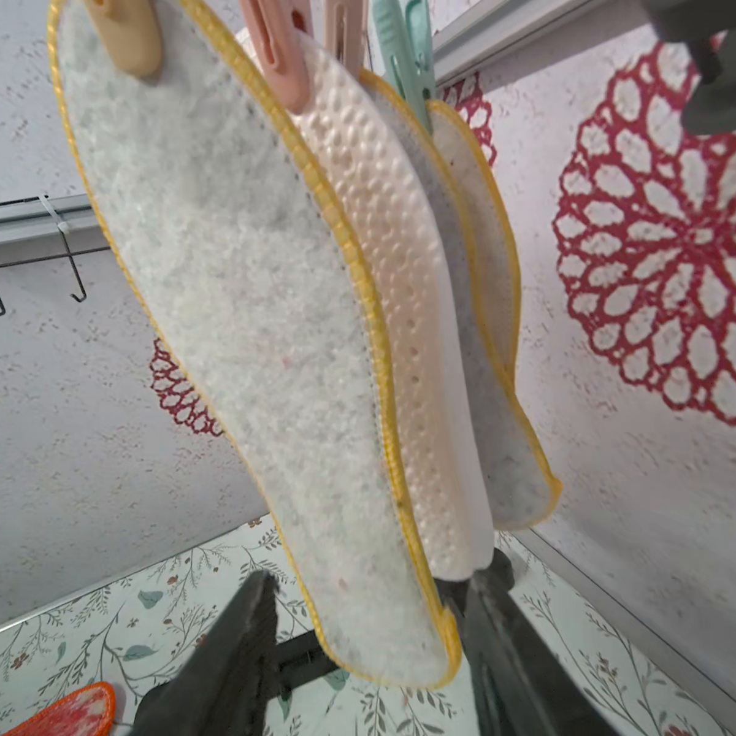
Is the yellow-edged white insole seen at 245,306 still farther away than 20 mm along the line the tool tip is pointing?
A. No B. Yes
B.

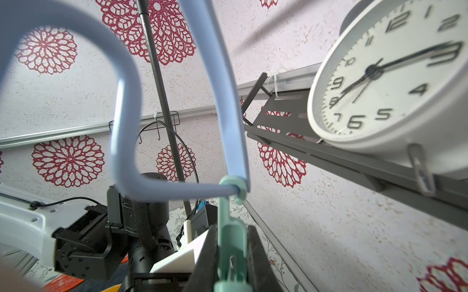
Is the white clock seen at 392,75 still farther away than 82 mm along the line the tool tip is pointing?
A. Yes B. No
B.

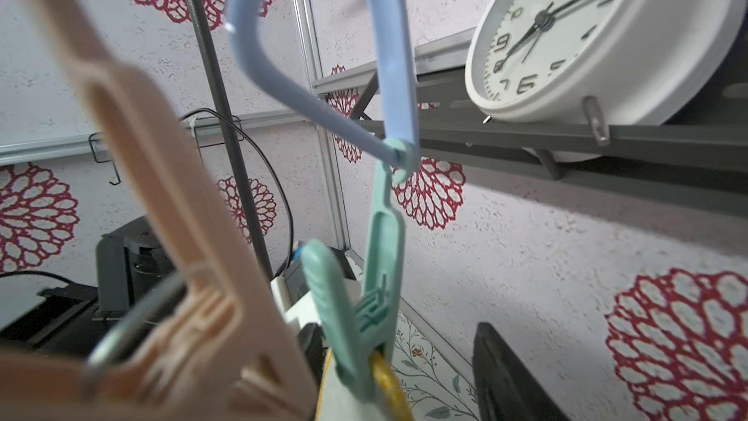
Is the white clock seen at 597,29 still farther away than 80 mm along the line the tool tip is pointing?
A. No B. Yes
A.

